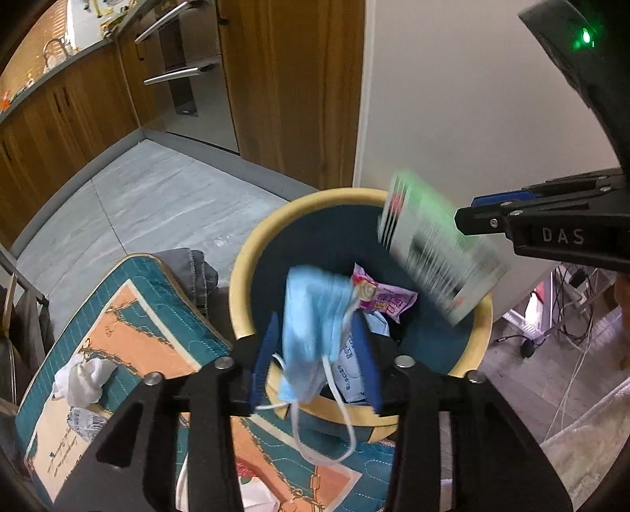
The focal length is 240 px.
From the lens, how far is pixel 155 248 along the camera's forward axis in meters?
0.60

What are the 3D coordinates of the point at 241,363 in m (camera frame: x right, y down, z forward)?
(-0.026, 0.038, 0.079)

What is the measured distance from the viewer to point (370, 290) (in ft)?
1.16

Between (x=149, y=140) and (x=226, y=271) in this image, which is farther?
(x=149, y=140)

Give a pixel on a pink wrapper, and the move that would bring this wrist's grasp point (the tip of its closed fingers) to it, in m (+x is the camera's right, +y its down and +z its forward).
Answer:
(386, 299), offset (0.113, 0.027, 0.223)

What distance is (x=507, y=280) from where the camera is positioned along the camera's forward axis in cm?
25.1

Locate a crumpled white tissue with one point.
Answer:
[84,378]

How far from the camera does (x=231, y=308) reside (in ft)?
0.66

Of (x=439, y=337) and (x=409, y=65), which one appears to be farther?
(x=439, y=337)

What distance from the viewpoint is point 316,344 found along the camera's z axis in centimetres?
13.7

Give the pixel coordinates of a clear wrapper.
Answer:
[84,423]

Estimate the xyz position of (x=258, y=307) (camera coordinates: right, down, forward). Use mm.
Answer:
(-54, 49, 237)

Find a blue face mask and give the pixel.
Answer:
(310,322)

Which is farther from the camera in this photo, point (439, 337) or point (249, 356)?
point (439, 337)

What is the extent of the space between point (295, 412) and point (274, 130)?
549mm

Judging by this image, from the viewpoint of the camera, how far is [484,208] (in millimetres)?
115

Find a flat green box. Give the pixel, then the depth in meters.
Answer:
(428, 244), 0.186 meters

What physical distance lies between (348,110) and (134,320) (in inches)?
17.77

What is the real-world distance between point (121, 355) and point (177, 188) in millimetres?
738

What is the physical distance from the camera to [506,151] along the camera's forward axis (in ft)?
0.55

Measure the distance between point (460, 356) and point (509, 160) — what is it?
0.658 feet

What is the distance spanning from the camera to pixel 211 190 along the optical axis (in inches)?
29.19
